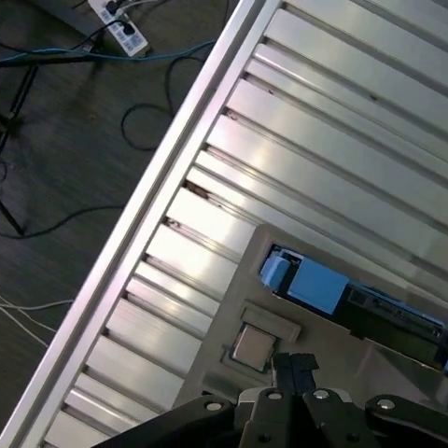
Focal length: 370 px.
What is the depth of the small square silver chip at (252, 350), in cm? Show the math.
Physical span ~ 3.3 cm
Endpoints: (246, 364), (262, 330)
Span in the image = sqrt((262 - 246)**2 + (364 - 330)**2) = 38 px
Depth = focal length * physical span / span in the image = 370 * 3.3 / 38 = 32.1 cm
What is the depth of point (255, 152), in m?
0.357
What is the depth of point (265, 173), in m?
0.356
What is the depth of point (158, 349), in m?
0.349
